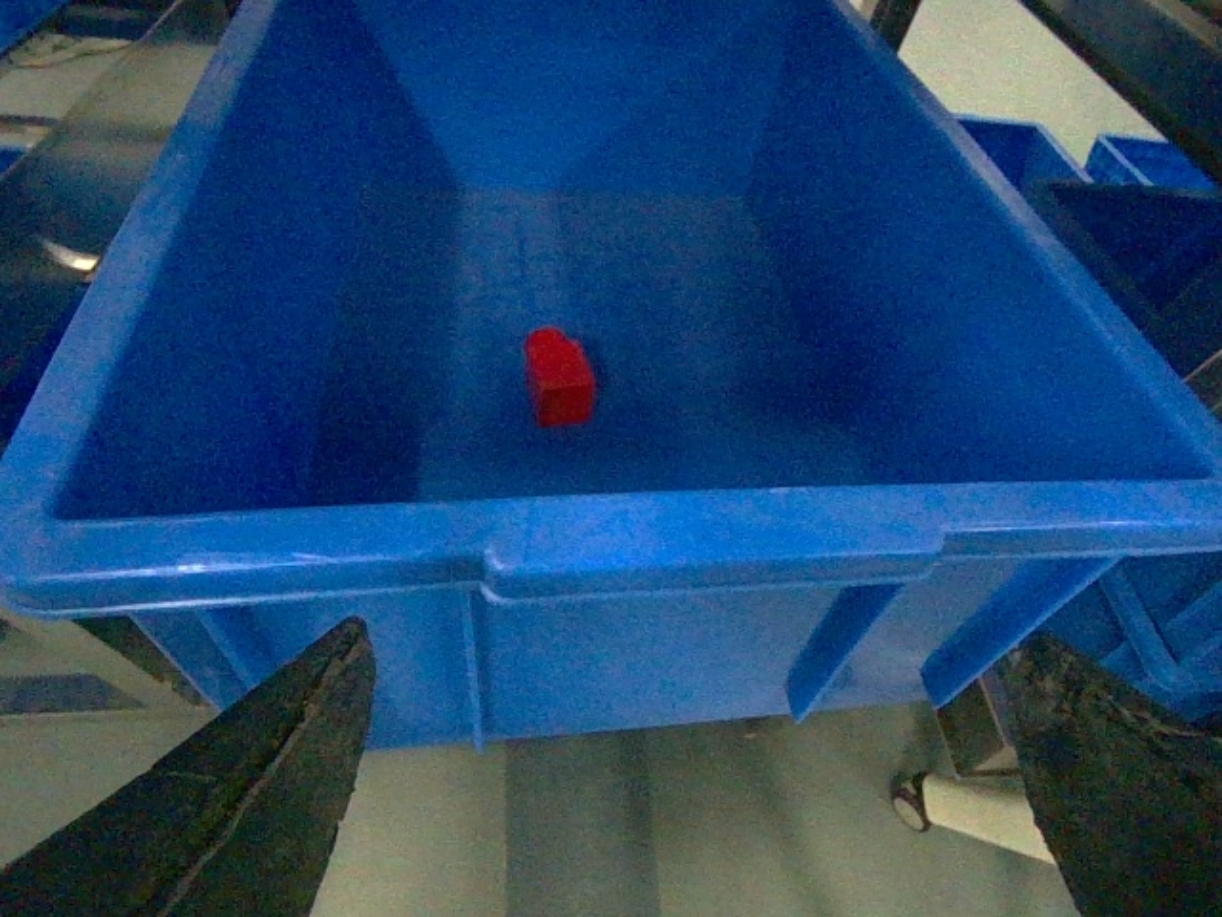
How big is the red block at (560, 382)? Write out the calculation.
Physical size ≈ 5.6 cm
Edge pixels: (556, 330), (565, 425)
Size in pixels = √((565 - 556)² + (425 - 330)²) = 95 px
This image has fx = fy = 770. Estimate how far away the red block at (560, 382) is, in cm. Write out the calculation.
Distance = focal length × physical size / size in pixels = 770 × 5.6 / 95 = 45.4 cm
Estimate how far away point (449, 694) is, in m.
0.265
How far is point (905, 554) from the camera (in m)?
0.199
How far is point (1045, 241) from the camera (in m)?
0.305
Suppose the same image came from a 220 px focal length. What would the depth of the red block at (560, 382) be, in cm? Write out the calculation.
Distance = focal length × physical size / size in pixels = 220 × 5.6 / 95 = 13.0 cm
